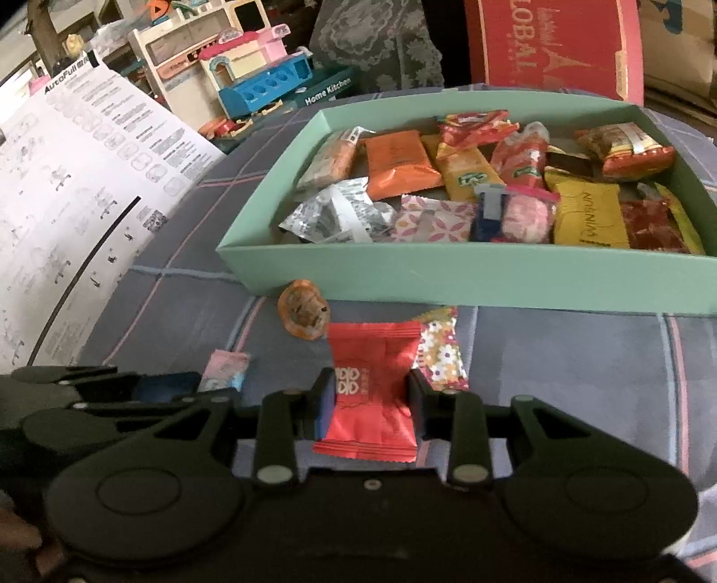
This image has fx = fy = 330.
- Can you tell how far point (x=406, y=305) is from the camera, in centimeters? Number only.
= 23.0
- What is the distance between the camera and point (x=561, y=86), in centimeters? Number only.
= 44.4
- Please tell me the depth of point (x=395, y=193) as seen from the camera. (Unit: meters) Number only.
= 0.288
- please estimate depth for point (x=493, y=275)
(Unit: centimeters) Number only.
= 18.7
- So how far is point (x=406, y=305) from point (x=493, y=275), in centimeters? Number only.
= 6.7
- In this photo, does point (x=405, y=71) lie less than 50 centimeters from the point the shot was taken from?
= No.
